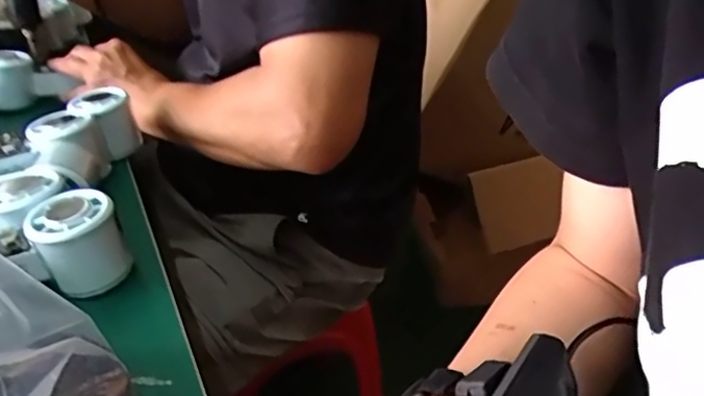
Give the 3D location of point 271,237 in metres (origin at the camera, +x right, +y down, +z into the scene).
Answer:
(-0.089, 0.043, 0.659)

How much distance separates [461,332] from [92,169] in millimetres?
1150

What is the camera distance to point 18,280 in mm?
314

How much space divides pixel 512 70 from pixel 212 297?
1.365 feet

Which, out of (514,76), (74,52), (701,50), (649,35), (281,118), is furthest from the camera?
(74,52)

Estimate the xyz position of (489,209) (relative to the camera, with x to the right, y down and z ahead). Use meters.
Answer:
(0.283, 0.025, 1.222)

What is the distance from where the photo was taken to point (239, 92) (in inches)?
20.60

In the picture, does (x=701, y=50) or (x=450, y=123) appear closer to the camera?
(x=701, y=50)

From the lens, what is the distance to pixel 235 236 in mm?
665

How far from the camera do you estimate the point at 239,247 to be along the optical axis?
25.75 inches

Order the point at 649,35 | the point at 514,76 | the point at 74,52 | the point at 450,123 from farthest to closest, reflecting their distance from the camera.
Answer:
the point at 450,123, the point at 74,52, the point at 514,76, the point at 649,35

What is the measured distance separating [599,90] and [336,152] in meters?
0.288

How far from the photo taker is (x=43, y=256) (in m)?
0.407

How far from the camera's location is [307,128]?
49.4 centimetres

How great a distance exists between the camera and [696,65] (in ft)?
0.712

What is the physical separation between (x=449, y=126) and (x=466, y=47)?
160 millimetres

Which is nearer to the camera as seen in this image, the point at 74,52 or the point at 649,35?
the point at 649,35

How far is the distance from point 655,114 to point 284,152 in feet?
1.060

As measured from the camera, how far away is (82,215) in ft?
1.326

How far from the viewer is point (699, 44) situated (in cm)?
21.6

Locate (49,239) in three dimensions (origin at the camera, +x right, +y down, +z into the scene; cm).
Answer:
(-20.0, 2.7, 39.4)

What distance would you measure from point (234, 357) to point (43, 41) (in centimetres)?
55.4
